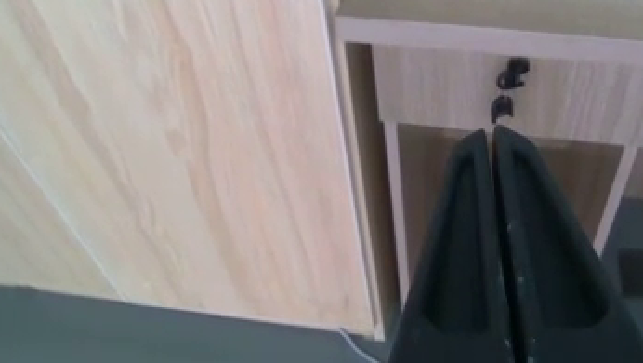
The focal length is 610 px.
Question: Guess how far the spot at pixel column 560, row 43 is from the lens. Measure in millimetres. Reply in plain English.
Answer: The depth of the spot at pixel column 560, row 43 is 482 mm.

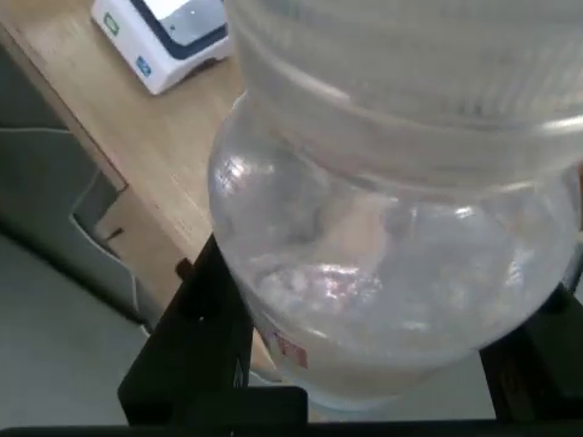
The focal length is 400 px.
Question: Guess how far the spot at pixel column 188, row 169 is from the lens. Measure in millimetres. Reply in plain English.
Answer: The depth of the spot at pixel column 188, row 169 is 443 mm.

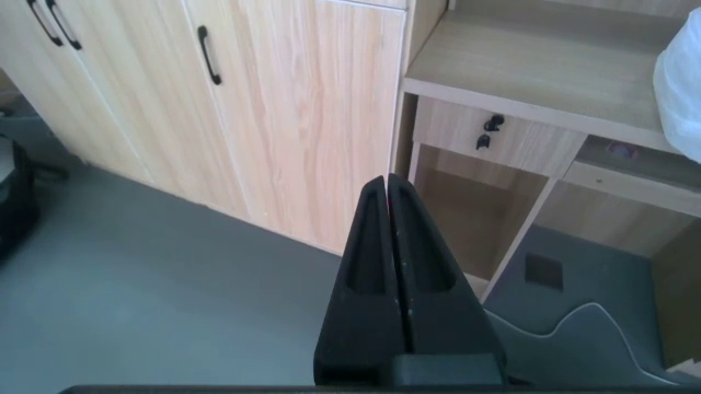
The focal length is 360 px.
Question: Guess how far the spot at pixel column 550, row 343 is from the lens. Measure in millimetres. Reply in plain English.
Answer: The depth of the spot at pixel column 550, row 343 is 915 mm.

